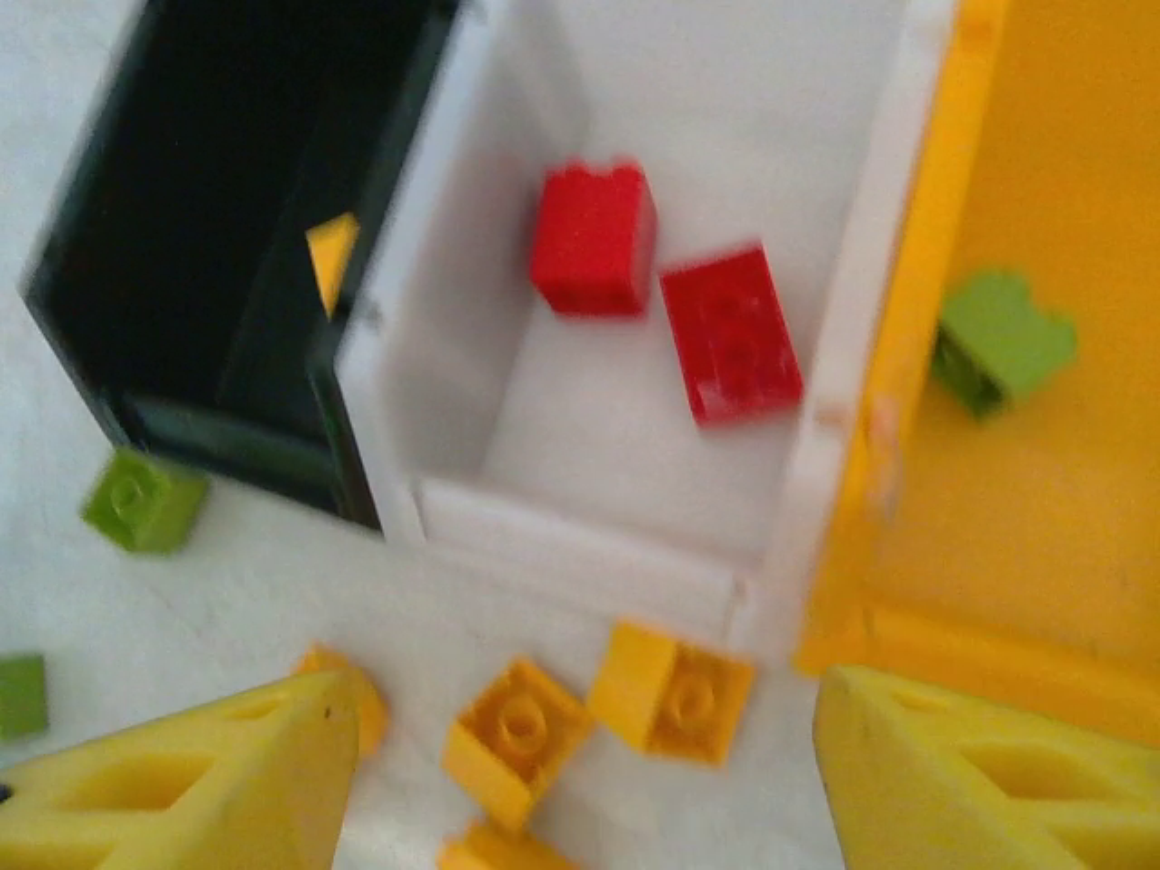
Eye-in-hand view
[request] The white bin near column 533, row 444 stays where it is. Does the green lego near column 142, row 506 need to be moved left or right to reach it?
Options: right | left
[reply] right
[request] Moving the white bin near column 533, row 444 toward the black bin near column 260, row 118: up or down, as seen in the picture?
Options: down | up
[reply] up
[request] If someone slid the black bin near column 260, row 118 over to the green lego near column 142, row 506, would it travel up or down in the frame?
Options: up | down
[reply] down
